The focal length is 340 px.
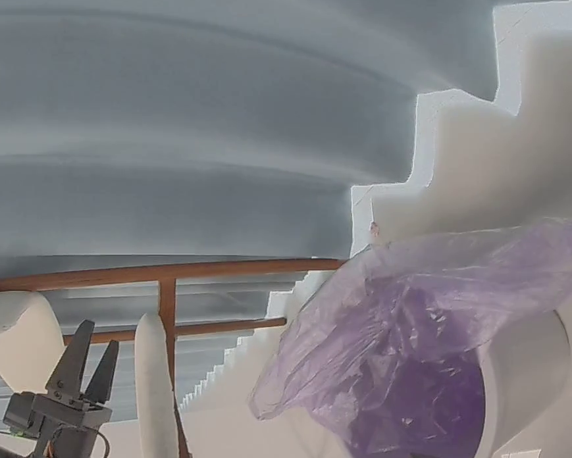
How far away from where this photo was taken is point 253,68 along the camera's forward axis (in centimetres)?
41.7

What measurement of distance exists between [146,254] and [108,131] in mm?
236

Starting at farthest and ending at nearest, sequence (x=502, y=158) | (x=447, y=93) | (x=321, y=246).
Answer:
(x=321, y=246), (x=447, y=93), (x=502, y=158)

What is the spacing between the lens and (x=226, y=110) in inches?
16.06

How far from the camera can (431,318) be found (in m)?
0.236

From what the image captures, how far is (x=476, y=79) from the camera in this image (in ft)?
1.302

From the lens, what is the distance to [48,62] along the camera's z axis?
31.6 cm

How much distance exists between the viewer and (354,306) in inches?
11.69

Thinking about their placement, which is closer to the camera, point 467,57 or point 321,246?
point 467,57

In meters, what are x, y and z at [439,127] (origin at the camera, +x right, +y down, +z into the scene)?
(0.242, -0.166, 0.525)

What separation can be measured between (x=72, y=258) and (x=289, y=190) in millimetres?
389

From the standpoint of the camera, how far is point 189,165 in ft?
1.797

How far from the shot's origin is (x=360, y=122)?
1.620ft

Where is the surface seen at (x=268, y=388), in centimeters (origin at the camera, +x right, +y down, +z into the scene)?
(-1.9, 18.6, 37.1)

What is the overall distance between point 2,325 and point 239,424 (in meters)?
1.141

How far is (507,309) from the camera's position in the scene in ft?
0.656

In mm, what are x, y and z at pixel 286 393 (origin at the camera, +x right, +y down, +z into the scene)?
(2, 178, 344)

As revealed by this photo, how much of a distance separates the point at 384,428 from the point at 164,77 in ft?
1.508

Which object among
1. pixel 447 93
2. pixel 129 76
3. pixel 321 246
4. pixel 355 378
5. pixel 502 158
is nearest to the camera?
pixel 355 378

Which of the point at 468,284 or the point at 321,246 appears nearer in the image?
the point at 468,284

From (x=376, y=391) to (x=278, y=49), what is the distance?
414mm

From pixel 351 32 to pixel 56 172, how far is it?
431mm

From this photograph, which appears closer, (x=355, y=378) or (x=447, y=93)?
(x=355, y=378)
